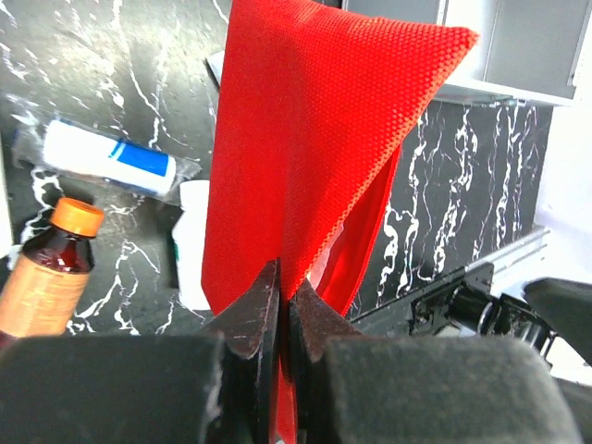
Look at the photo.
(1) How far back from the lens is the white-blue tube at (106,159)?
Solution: 23.3 centimeters
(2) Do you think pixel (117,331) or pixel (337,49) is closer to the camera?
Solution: pixel (337,49)
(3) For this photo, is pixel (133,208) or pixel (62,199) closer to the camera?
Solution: pixel (62,199)
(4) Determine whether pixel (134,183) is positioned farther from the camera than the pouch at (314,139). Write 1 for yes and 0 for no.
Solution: 1
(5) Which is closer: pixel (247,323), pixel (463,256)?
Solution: pixel (247,323)
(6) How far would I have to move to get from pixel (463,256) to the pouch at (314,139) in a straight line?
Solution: 54.6 centimeters
